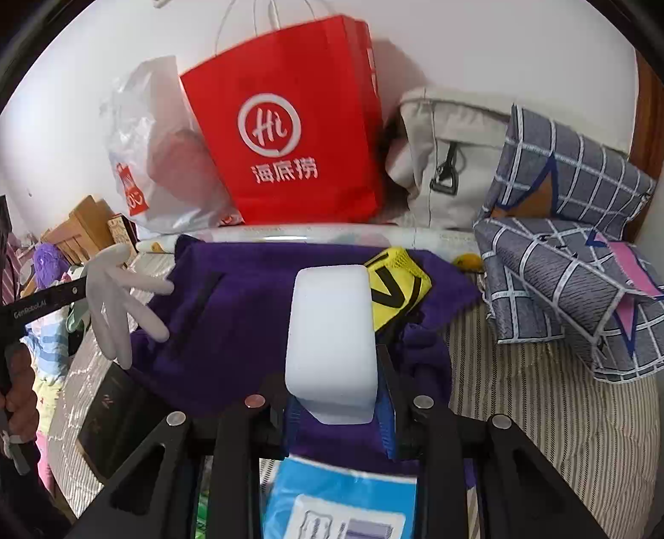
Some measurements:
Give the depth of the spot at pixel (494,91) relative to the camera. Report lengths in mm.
257 mm.
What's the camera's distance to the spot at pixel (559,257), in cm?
12.8 cm.
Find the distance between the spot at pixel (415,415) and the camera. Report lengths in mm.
68 mm.
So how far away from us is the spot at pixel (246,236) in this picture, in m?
0.329 m.
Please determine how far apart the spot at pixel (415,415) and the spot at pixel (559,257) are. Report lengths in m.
0.153 m.
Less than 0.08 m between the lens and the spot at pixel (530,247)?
Nope.
